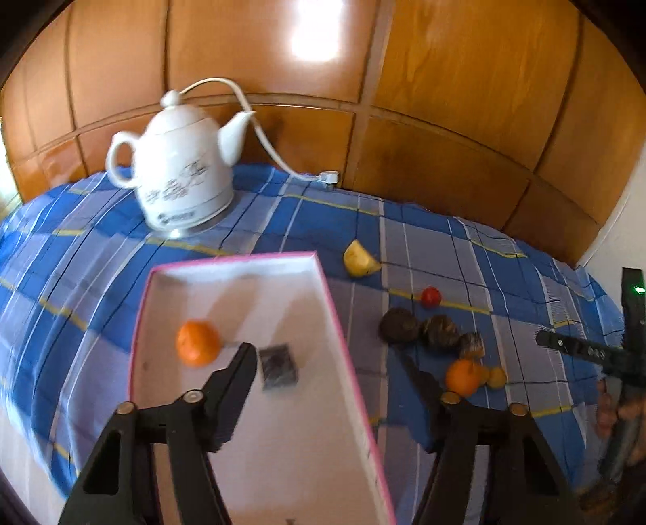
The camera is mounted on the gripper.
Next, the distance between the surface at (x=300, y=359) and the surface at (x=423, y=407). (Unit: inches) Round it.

Around 6 in, point to point.

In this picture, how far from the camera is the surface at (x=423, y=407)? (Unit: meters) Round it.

0.07 m, roughly.

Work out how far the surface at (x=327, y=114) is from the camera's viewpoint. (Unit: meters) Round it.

Depth: 0.35 m.

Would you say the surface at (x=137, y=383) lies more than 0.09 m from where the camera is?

yes

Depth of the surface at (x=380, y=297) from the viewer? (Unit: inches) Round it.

I'd say 11 in.

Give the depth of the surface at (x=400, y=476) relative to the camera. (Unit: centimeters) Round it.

16 cm from the camera.

